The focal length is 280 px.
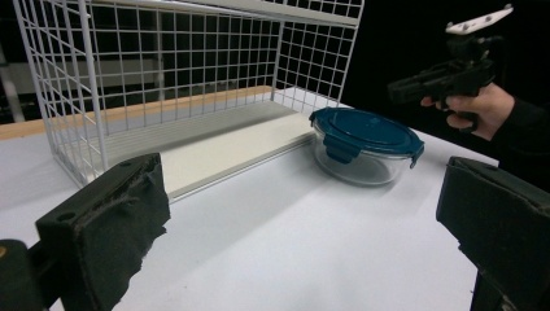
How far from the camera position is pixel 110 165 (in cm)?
31.3

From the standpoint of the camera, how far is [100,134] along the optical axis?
0.214m

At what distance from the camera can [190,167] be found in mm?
334

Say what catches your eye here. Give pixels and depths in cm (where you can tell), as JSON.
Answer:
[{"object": "white wire basket", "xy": [195, 64]}, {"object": "dark blue clip-on lid", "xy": [362, 139], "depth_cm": 35.6}]

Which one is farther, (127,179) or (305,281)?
(305,281)

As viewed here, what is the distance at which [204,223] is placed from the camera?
0.913 ft

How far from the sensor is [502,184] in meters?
0.069

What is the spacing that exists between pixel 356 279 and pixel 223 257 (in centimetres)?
11.8

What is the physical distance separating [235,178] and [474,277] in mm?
271

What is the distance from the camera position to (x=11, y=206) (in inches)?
10.04

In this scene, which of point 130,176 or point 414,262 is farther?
point 414,262

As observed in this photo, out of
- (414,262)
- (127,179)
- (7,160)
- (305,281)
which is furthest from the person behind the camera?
(7,160)

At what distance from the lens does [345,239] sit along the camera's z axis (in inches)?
11.39

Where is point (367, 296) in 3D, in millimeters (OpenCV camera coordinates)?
(77, 117, 233)

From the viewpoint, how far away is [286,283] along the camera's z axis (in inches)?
9.14

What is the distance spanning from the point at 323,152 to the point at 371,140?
0.083 m

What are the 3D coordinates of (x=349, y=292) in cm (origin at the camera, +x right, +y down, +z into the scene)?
(6.2, 11.4, 23.3)

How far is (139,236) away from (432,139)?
2.116 feet
